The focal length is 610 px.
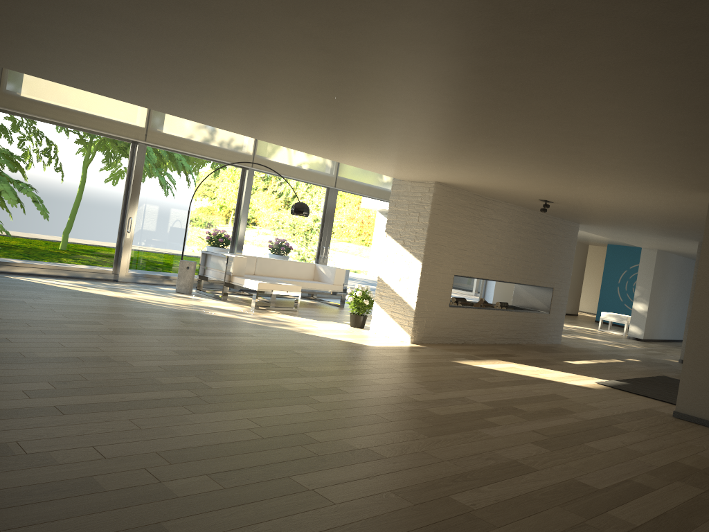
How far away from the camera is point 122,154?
29.5ft

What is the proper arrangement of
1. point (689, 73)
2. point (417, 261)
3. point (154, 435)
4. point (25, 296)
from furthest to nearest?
point (417, 261) → point (25, 296) → point (154, 435) → point (689, 73)

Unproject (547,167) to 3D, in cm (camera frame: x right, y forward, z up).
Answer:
(165, 526, 77)

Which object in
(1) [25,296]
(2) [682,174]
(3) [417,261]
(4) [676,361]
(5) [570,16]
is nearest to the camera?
(5) [570,16]

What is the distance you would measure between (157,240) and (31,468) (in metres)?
7.35

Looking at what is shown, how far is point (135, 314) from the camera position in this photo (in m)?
6.36

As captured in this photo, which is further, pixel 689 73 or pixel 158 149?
pixel 158 149

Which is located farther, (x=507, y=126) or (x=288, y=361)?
(x=288, y=361)

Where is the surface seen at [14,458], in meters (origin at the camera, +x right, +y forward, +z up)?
(-1.34, 2.43, -0.79)

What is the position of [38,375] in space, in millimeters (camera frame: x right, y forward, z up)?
(-1863, 3619, -693)

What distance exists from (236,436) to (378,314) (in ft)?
15.5

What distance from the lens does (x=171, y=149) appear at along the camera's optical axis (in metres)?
9.38

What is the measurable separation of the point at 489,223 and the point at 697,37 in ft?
19.7

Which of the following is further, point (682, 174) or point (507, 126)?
point (682, 174)

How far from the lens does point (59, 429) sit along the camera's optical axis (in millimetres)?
2817

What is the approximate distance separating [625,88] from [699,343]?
128 inches

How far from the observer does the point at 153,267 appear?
9.41 meters

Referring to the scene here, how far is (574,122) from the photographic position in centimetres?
362

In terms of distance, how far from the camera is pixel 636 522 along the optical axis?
275cm

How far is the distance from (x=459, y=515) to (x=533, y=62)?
1964 millimetres

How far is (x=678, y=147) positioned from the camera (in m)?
3.83

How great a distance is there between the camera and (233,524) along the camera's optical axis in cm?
216

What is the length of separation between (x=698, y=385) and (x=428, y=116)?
3.35 meters
